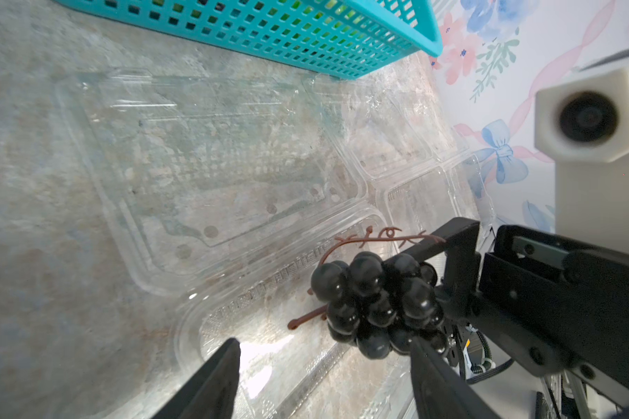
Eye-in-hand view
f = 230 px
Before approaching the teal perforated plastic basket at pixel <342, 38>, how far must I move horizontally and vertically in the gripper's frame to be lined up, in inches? Right by 0.5 inches / up by 4.9 inches.
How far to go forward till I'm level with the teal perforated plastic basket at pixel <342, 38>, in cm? 18.7 centimeters.
